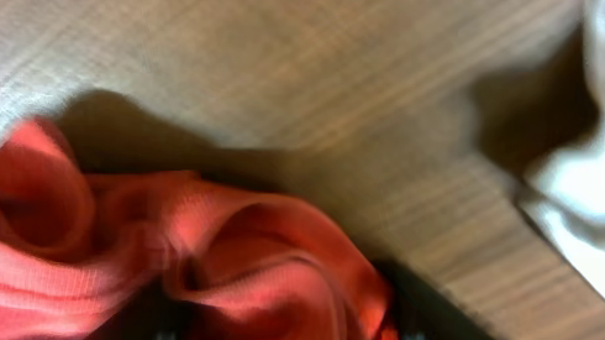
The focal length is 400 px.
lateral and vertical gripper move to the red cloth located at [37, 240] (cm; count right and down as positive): -5.2, -1.8
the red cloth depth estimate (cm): 8.1
